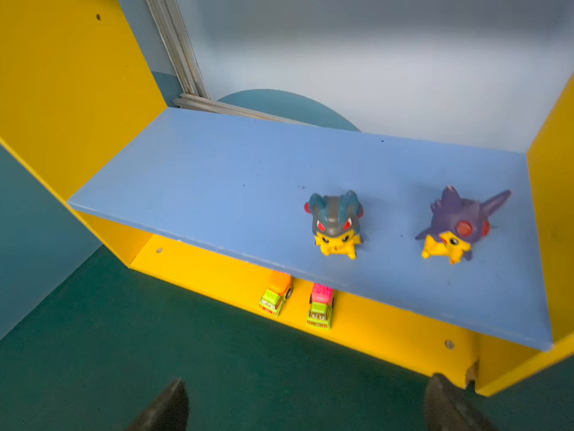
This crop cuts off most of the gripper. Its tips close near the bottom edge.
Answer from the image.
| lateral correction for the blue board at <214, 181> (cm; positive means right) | -10.1 |
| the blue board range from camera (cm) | 33.5 |
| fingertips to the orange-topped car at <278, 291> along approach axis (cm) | 23.1 |
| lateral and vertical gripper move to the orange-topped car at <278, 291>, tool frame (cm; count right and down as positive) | [-2.7, 13.1] |
